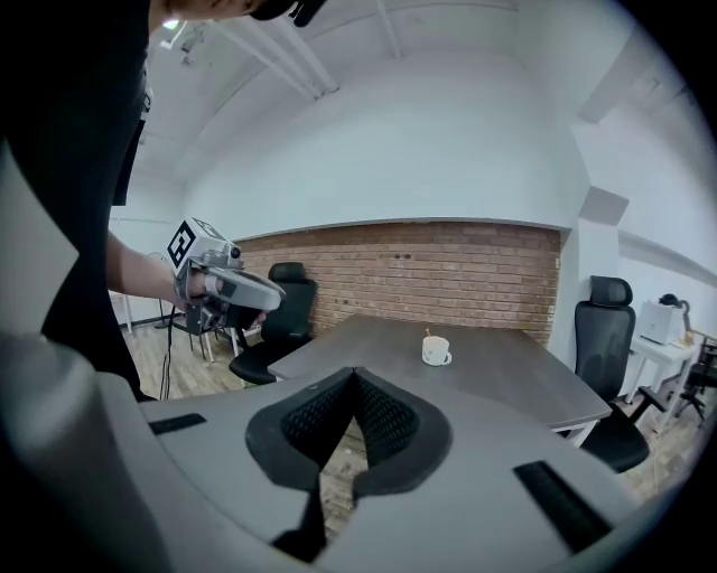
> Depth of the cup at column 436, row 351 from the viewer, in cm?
58.9 centimeters
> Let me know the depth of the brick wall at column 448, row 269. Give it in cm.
102.6 centimeters
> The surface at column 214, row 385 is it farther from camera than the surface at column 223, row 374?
Nope
